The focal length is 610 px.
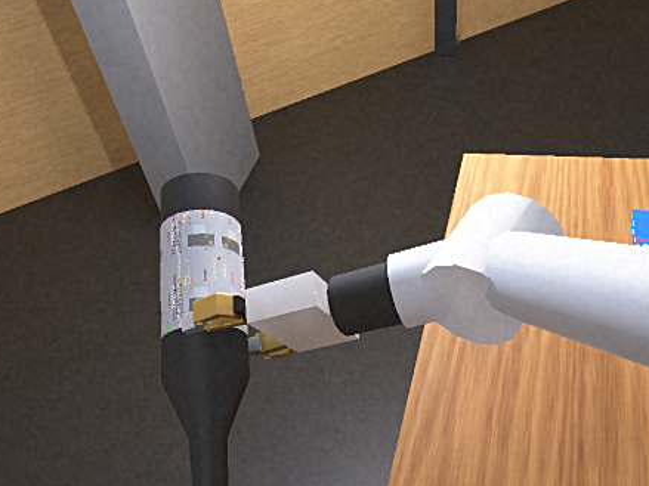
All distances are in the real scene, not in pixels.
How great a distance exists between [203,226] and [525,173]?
18.29 inches

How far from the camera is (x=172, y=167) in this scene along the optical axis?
2.080m

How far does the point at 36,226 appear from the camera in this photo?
8.203ft

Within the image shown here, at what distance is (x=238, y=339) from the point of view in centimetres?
50.8

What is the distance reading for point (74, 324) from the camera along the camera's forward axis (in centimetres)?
204.1

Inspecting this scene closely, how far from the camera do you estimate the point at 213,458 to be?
0.468 metres

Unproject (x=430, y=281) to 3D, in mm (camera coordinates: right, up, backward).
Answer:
(75, -28, -438)

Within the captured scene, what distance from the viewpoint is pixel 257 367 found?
179.9 cm

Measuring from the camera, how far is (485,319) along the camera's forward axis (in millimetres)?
431

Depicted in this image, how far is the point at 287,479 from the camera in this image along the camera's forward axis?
4.979 feet

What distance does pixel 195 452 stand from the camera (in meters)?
0.471

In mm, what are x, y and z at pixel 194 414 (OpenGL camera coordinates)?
(-105, -139, -476)

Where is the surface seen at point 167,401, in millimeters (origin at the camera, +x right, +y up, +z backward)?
(-465, -470, -1749)
